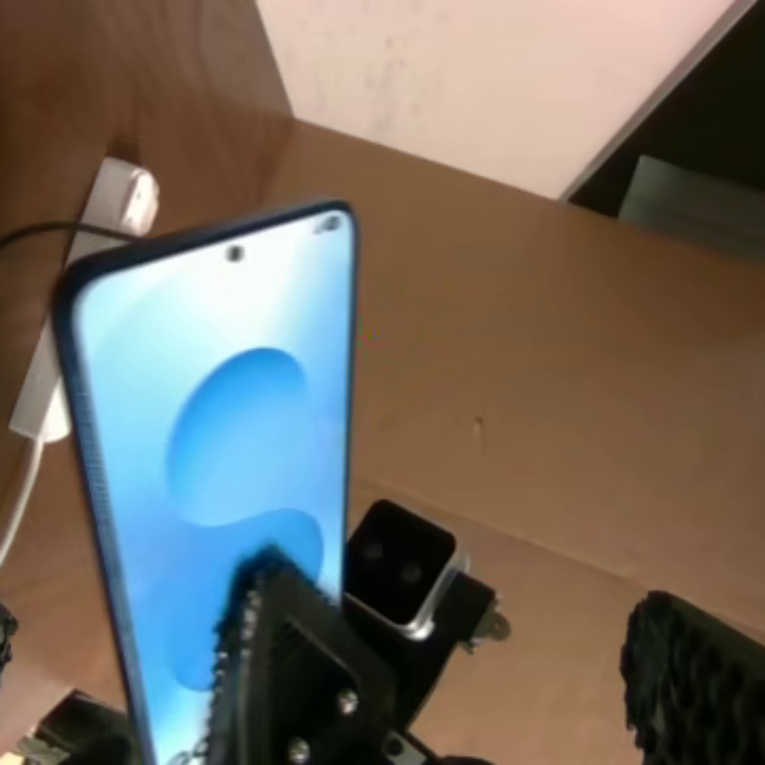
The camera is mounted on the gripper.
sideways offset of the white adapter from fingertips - left: 13.6 cm
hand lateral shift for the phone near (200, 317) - left: 2.2 cm
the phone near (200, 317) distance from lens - 13.6 cm
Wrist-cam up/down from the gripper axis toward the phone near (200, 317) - up
